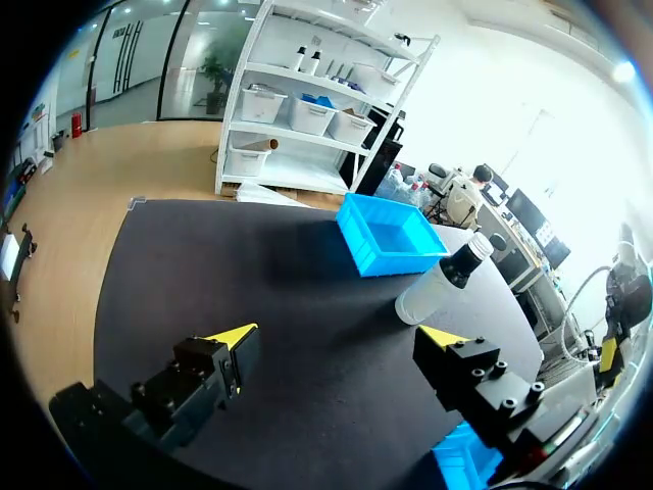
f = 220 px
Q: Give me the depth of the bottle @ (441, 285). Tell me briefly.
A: It's about 29.9 cm away.
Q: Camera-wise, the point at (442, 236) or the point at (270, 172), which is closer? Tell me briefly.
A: The point at (442, 236) is nearer.
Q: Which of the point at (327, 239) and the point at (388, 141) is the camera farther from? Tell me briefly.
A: The point at (388, 141), I'd say.
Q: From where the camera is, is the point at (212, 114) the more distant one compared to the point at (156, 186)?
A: Yep.
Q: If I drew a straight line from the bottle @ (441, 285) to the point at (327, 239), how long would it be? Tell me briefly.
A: It comes to 23.4 cm.
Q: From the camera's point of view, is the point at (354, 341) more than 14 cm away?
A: Yep.
